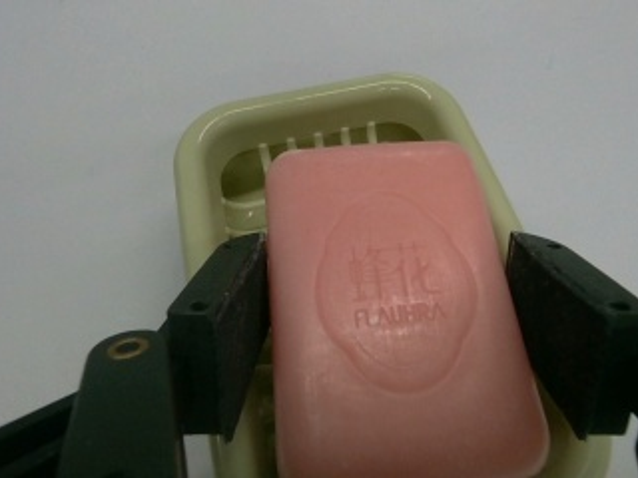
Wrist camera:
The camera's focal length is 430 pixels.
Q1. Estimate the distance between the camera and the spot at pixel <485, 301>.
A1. 0.078 m.

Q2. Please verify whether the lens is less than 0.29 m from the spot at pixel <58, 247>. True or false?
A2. True.

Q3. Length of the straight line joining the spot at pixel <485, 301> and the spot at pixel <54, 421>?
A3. 0.072 m.

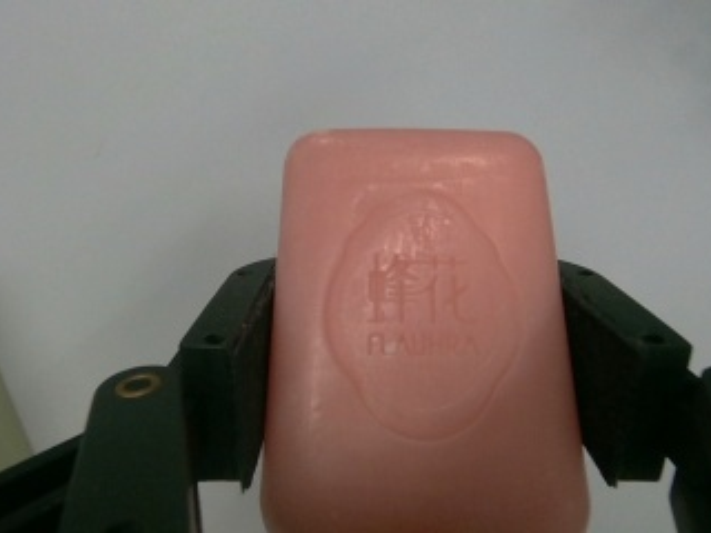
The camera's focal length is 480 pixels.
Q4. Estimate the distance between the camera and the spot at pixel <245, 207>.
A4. 0.185 m.

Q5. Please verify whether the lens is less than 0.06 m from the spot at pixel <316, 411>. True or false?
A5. False.

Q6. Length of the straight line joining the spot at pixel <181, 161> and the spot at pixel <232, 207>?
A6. 0.031 m.

